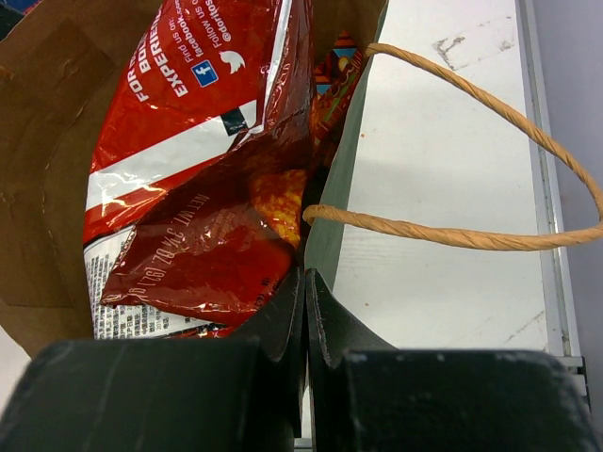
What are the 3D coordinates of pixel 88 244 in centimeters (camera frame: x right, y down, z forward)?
(-9.6, 0.5, 15.9)

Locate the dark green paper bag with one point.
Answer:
(350,160)

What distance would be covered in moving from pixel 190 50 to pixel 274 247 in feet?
0.277

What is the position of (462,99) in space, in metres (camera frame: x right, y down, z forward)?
(0.182, -0.158, 0.437)

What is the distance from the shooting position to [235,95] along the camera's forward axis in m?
0.149

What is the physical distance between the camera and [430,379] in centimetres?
3.3

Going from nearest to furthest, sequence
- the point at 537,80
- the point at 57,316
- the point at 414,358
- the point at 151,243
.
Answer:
1. the point at 414,358
2. the point at 151,243
3. the point at 57,316
4. the point at 537,80

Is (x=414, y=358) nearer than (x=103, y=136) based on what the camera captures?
Yes

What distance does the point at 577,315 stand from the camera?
41.1 centimetres

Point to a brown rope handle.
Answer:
[471,234]

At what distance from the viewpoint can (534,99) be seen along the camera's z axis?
0.450 metres

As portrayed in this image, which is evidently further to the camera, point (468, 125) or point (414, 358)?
point (468, 125)

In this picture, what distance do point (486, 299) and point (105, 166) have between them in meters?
0.381

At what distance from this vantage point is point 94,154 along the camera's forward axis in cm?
16.4

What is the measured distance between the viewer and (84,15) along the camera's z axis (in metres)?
0.167

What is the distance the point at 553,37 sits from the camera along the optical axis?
0.454m

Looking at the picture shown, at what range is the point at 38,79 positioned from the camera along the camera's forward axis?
6.71 inches

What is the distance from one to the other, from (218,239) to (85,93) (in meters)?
0.127

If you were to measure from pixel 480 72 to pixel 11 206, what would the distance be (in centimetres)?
47.7
